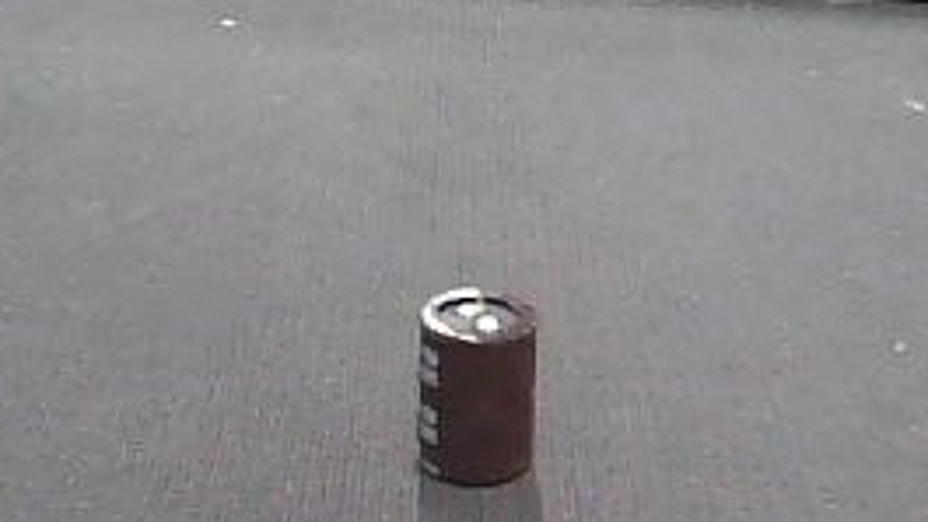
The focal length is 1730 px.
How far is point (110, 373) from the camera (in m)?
0.476
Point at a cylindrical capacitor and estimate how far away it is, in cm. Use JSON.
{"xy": [481, 338], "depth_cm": 41.5}
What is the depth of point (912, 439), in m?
0.471
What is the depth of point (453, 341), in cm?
41.5
